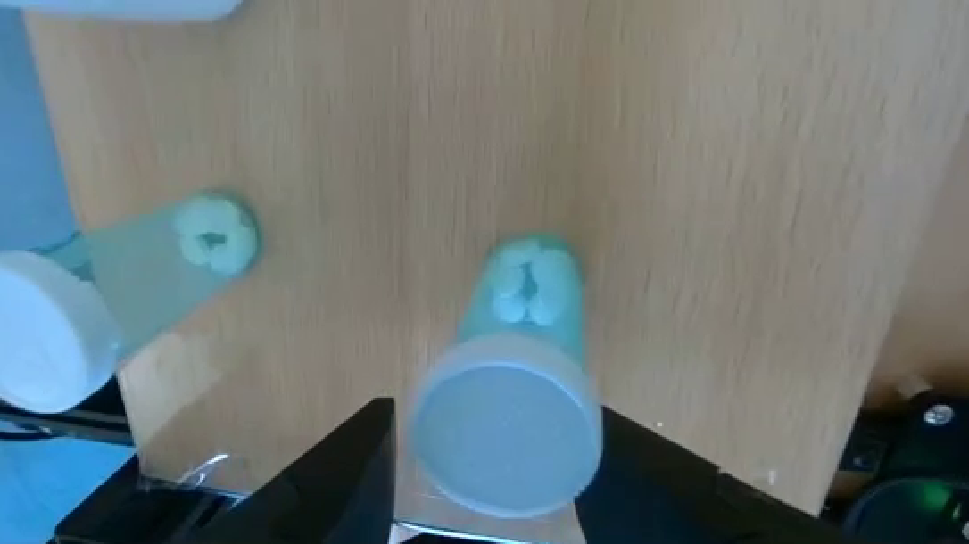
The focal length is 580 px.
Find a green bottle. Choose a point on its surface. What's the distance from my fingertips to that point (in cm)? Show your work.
Where the fingertips would meet: pixel (492, 412), depth ≈ 10.9 cm
Green bottle: pixel (511, 377), depth ≈ 7.7 cm
Ahead = object depth - fingertip depth = 7.7 - 10.9 = -3.2 cm
Right of the fingertips ≈ -0.1 cm
Down from the fingertips ≈ -1.0 cm
Distance = √(ahead² + right² + down²) = √((-3.2)² + (-0.1)² + (-1.0)²) = 3.4 cm
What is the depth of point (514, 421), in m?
0.078
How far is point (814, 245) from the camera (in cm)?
11.3
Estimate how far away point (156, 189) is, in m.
0.146
